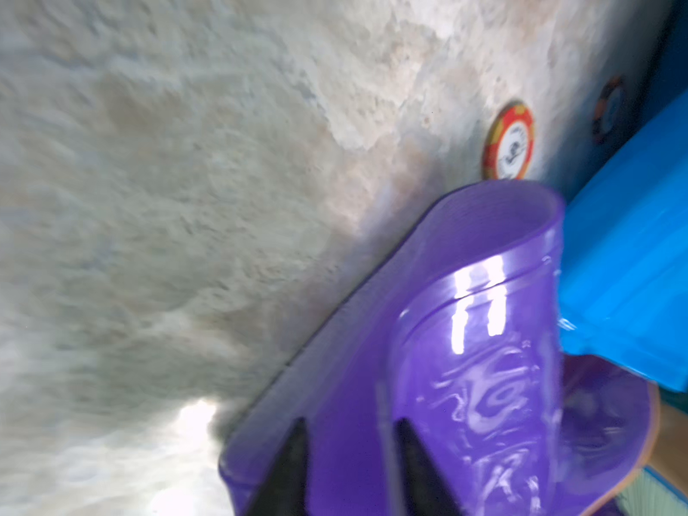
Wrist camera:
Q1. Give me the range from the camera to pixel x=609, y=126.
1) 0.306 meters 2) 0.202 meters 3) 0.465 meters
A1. 2

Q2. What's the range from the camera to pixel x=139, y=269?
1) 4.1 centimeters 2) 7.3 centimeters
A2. 2

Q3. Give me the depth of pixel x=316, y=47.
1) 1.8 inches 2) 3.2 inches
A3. 2

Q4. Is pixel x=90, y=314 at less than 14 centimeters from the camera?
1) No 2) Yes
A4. 2

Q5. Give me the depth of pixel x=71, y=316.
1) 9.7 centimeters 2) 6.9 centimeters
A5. 2

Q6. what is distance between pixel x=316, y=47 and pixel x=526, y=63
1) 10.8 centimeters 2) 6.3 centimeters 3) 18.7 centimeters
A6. 1

